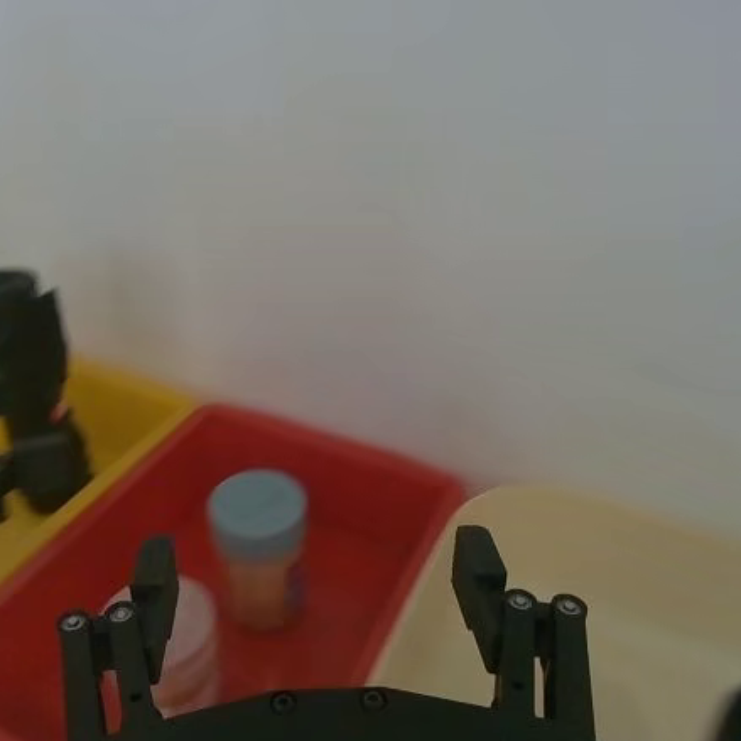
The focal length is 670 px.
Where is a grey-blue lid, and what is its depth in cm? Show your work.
Location: (255, 507)
Edges: (208, 514), (306, 514)
Span in pixels = 306 - 208 = 98 px
Actual span: about 5.0 cm
Distance = focal length * actual span / span in pixels = 670 * 5.0 / 98 = 34.2 cm
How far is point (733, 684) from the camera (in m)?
0.34
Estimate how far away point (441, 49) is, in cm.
28.9
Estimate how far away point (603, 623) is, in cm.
37.4
